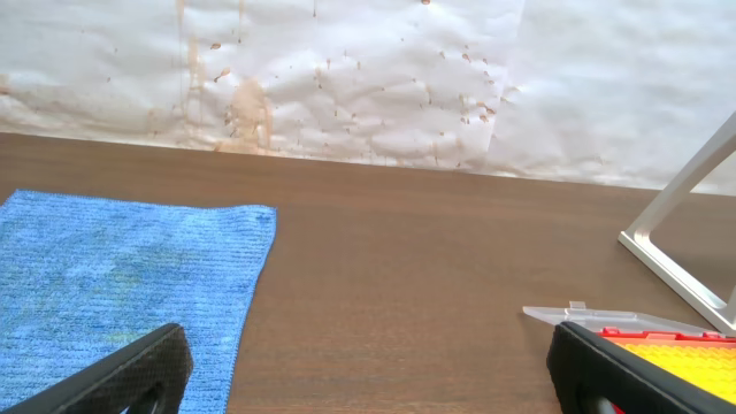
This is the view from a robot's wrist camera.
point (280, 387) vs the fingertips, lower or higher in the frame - lower
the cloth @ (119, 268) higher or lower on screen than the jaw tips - higher
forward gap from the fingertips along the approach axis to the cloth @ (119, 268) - 19.5 centimetres
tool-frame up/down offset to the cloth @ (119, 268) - 12.8 centimetres down
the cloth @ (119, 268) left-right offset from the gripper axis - 23.5 centimetres to the left
